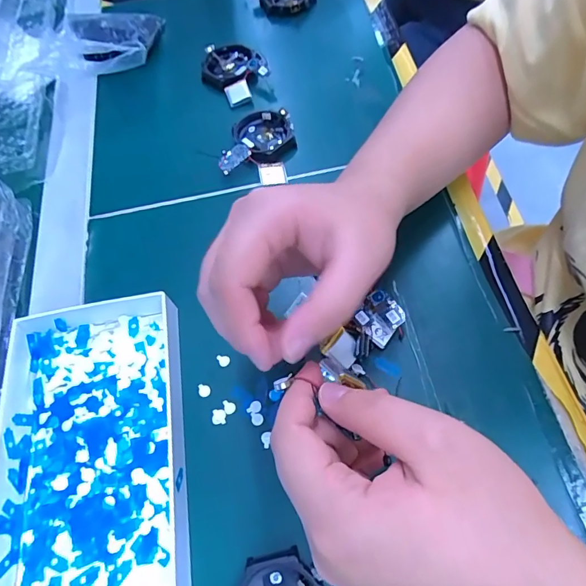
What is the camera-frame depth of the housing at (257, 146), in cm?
35.4
